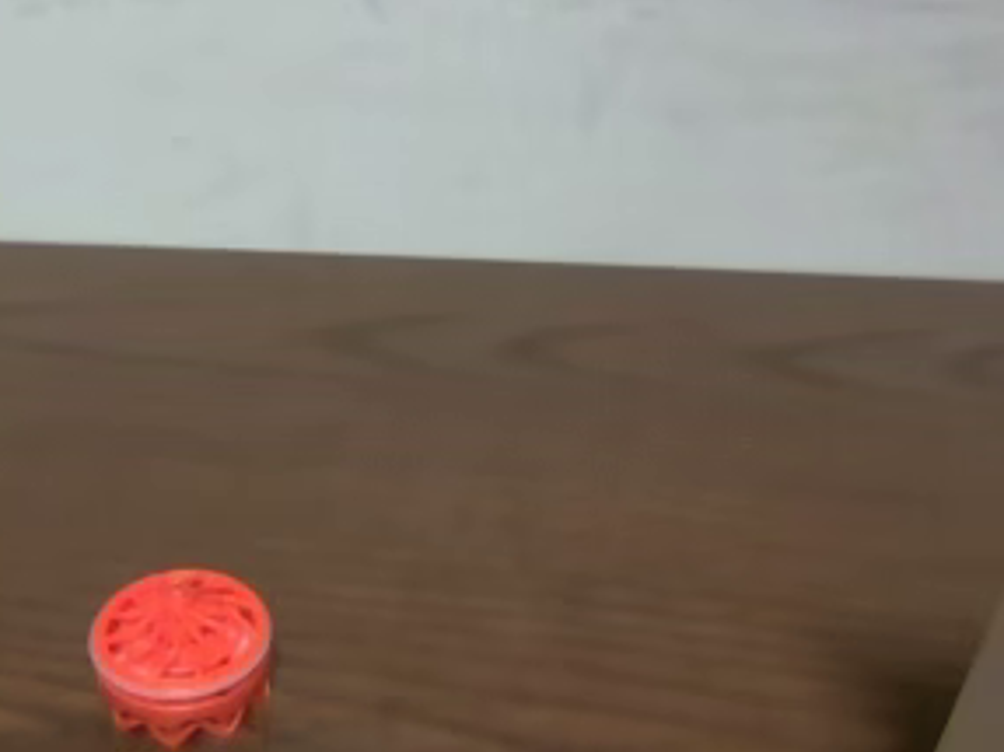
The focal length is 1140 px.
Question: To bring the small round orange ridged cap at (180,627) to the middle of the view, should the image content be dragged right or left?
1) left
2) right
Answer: 2) right

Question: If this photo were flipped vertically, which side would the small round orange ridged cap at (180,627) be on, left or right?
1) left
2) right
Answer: 1) left

